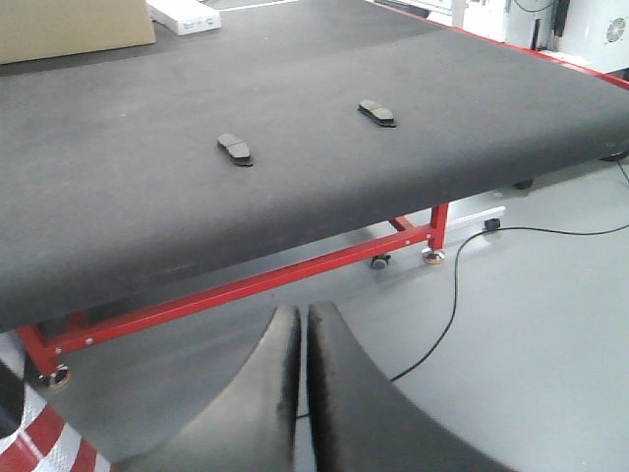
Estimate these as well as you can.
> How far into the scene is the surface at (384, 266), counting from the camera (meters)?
approximately 1.759 meters
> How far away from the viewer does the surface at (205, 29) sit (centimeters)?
approximately 150.4 centimeters
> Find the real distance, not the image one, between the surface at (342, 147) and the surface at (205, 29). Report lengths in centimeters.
approximately 93.0 centimeters
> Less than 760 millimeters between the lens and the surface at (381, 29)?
nope
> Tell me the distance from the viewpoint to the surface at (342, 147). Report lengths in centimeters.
approximately 78.3 centimeters
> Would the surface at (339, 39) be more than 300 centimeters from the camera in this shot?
nope
